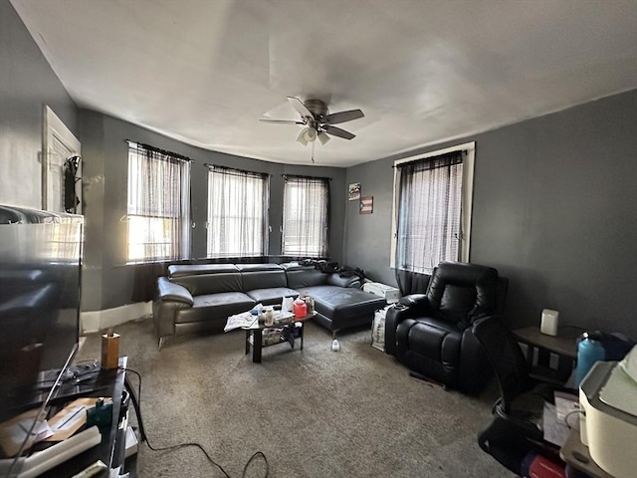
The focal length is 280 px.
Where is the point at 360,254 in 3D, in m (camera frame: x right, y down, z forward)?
(0.79, 0.29, 5.20)

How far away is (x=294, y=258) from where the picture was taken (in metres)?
5.38

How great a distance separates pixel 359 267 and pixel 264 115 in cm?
319

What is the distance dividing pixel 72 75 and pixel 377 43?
101 inches

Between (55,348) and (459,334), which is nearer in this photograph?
(55,348)

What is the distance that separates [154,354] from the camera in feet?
9.60

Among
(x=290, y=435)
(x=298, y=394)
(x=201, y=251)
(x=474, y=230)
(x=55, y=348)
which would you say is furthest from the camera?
(x=201, y=251)

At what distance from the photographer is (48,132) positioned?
2258 millimetres

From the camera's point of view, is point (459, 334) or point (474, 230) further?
point (474, 230)

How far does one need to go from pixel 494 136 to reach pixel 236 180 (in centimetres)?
380

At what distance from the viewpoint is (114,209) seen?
3525 millimetres

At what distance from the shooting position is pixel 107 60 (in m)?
2.10

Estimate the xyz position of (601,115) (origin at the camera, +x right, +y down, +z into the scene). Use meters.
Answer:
(2.47, -1.08, 2.44)

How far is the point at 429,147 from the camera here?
3949 mm

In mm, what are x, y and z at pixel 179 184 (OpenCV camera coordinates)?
(-2085, -815, 4199)

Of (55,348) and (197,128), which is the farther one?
(197,128)

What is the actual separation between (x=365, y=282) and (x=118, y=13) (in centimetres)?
413

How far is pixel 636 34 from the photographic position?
1622mm

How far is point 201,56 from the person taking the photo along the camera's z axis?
77.7 inches

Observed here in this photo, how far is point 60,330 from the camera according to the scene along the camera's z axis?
1246 mm

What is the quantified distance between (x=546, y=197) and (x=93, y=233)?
5058 millimetres

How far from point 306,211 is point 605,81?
13.4 feet

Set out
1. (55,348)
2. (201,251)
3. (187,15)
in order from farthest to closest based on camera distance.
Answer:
(201,251) → (187,15) → (55,348)
